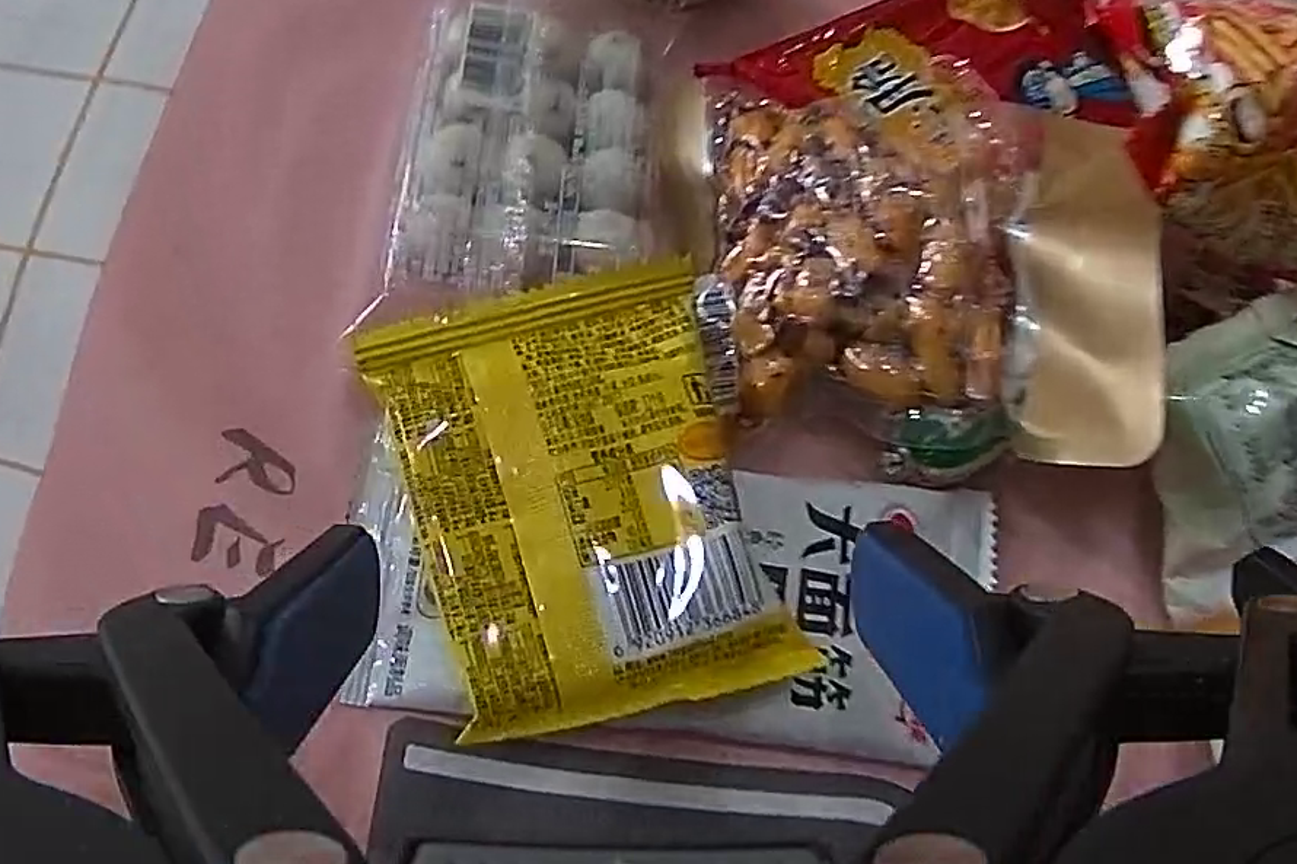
**Question:** What's the 3D distance the white packet at (x=800, y=525) to the yellow packet at (x=557, y=433)? A rough figure will do.
**Answer:** 6 cm

**Question:** In this image, is the yellow packet at (x=557, y=433) narrower than 8 cm? Yes or no?
**Answer:** yes

**Question:** What's the depth of the yellow packet at (x=557, y=433) in this frame? A rough figure will do.
**Answer:** 21 cm

